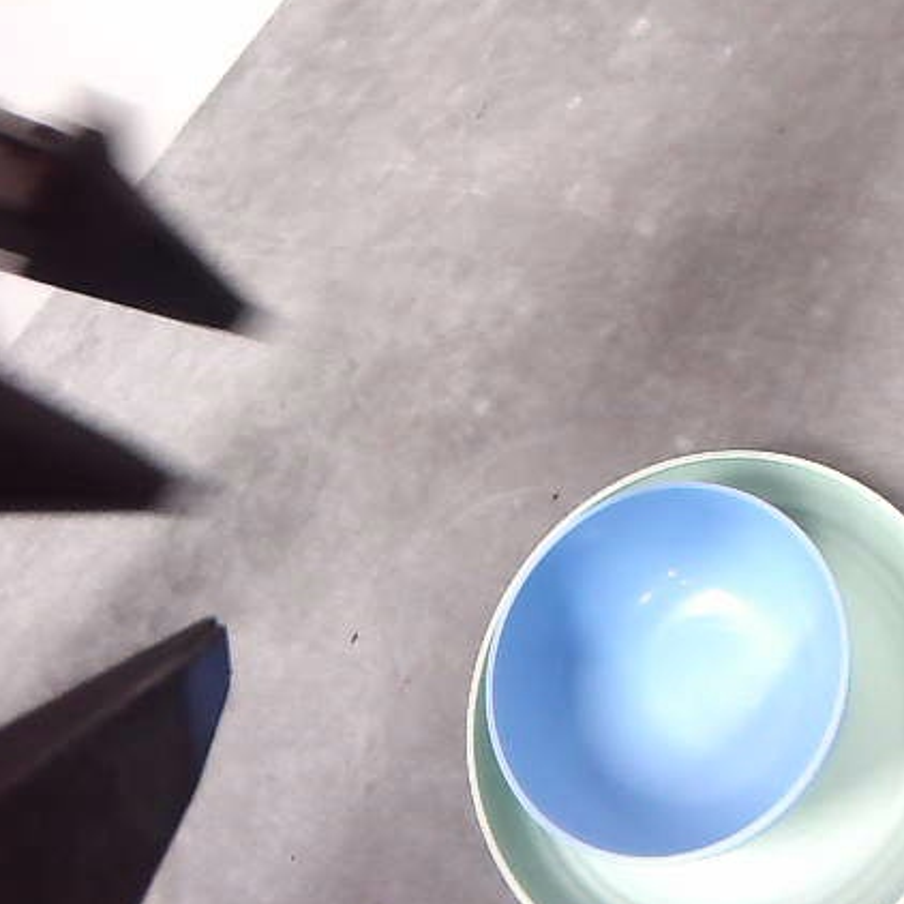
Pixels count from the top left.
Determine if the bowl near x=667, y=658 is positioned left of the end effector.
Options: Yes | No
No

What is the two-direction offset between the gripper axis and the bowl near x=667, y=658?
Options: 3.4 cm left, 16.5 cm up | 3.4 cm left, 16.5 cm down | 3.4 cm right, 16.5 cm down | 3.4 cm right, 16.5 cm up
3.4 cm right, 16.5 cm down

